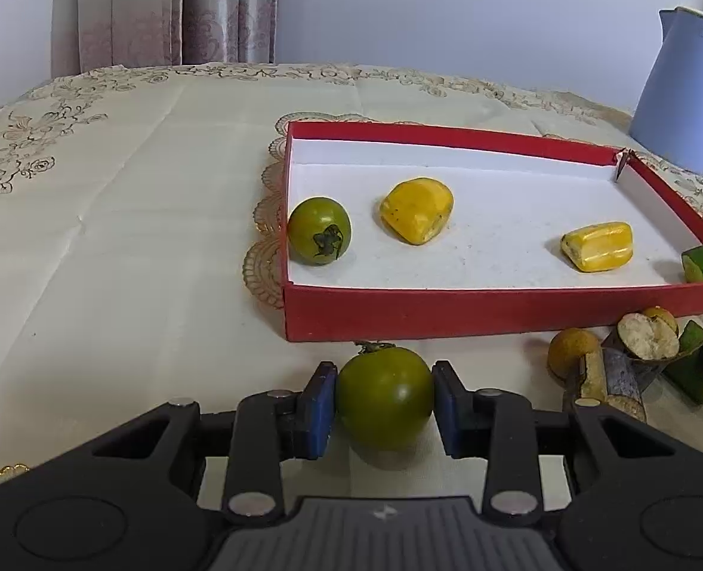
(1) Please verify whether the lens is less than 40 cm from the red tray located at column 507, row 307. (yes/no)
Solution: Yes.
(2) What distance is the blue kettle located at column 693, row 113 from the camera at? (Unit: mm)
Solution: 451
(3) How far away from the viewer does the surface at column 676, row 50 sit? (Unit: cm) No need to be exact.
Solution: 43
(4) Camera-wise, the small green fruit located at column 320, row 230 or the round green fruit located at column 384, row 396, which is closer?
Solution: round green fruit
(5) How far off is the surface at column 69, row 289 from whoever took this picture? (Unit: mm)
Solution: 210
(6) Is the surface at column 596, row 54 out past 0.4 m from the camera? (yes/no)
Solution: Yes.
